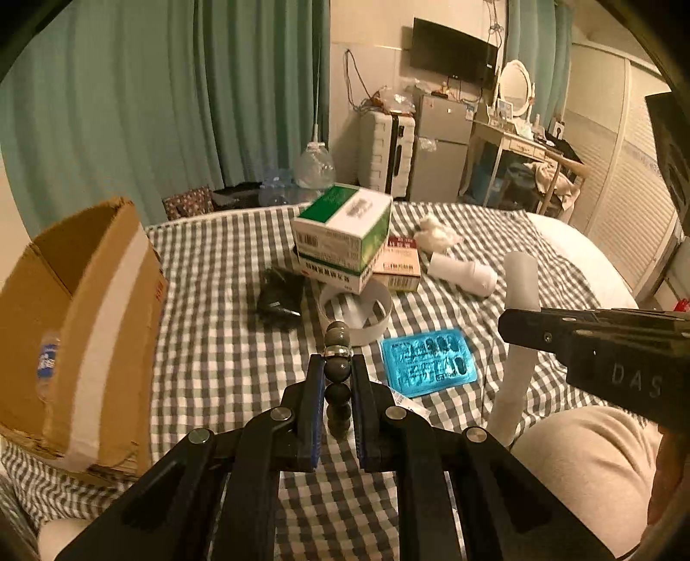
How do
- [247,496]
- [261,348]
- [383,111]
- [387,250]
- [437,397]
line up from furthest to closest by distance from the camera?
[383,111]
[387,250]
[261,348]
[437,397]
[247,496]

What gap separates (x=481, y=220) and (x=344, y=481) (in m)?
0.480

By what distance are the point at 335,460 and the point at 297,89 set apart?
2.003 metres

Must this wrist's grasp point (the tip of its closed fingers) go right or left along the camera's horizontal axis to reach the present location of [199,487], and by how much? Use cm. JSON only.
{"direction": "left", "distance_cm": 3.5}

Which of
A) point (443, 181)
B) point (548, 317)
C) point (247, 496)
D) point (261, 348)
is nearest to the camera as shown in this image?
point (247, 496)

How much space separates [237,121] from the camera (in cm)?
151.6

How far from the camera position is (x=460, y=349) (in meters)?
0.262

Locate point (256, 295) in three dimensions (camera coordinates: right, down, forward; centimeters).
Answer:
(-9.6, 0.0, 31.7)

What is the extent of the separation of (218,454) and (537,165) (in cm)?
195.4

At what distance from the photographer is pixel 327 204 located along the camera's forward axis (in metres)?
0.261

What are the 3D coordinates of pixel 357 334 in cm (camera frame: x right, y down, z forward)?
(2.3, 3.9, 26.1)

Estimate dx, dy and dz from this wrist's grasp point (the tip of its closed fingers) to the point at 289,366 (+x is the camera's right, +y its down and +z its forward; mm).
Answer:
(-46, 37, 128)

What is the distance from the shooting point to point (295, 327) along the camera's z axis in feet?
0.956

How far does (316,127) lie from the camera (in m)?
1.620

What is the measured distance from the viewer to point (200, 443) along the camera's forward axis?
0.203 ft

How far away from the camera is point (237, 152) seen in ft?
5.544

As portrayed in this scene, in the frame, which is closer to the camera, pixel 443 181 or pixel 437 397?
pixel 437 397

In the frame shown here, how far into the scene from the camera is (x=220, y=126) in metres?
1.481

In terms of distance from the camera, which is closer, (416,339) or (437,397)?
(437,397)

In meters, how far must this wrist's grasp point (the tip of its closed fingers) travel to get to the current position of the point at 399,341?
0.161

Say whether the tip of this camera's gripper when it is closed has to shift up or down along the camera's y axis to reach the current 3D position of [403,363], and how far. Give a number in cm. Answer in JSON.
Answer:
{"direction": "down", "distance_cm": 3.5}

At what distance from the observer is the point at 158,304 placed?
278mm

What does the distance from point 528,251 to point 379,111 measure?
1.368 metres

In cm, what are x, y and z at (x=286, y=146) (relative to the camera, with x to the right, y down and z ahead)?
(-35.1, -109.4, 170.4)

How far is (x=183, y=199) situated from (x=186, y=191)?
0.584 feet

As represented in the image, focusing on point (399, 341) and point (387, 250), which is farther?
point (387, 250)

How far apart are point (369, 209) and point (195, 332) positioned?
0.769 ft
